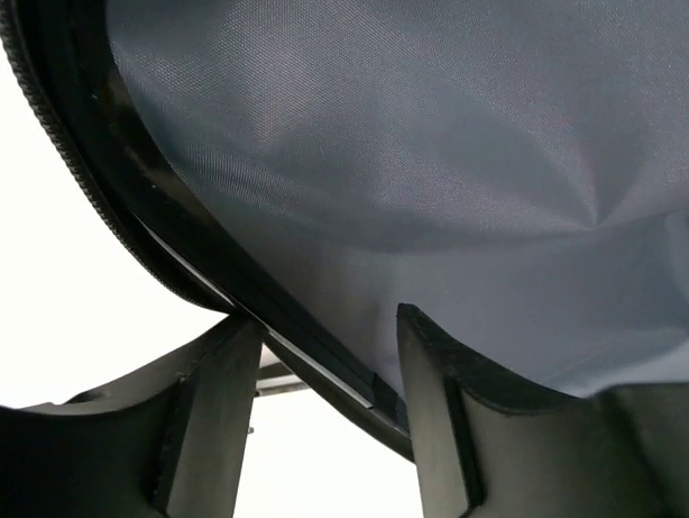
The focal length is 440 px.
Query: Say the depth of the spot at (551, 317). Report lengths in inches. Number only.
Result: 9.1
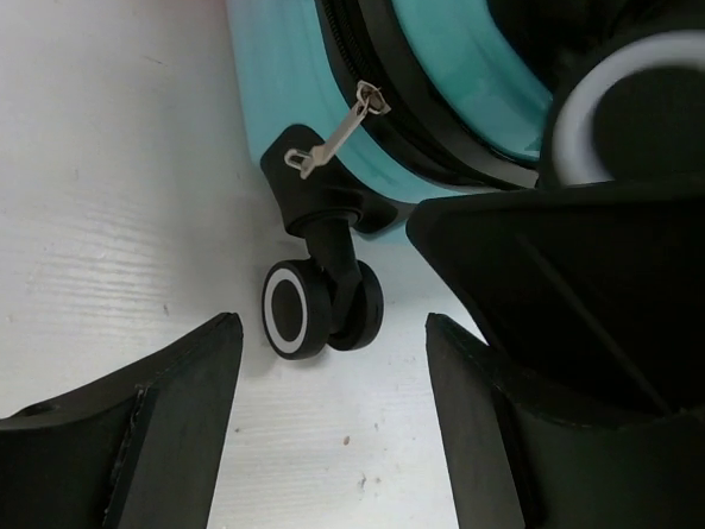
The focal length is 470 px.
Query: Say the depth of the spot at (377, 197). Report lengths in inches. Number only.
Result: 9.5
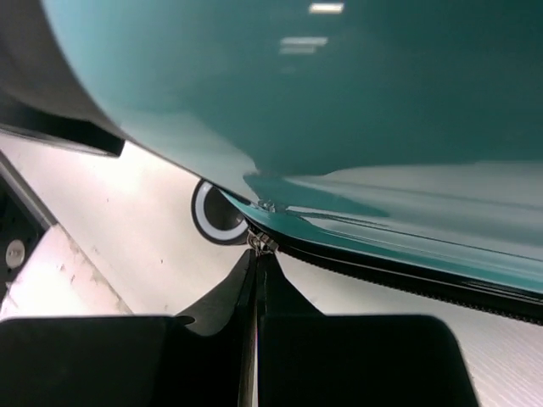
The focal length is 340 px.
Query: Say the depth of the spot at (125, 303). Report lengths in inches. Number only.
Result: 12.0
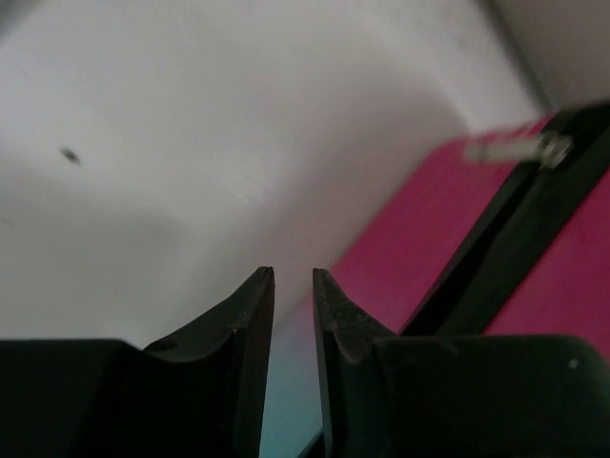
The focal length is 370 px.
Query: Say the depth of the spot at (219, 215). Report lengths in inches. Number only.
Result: 9.2
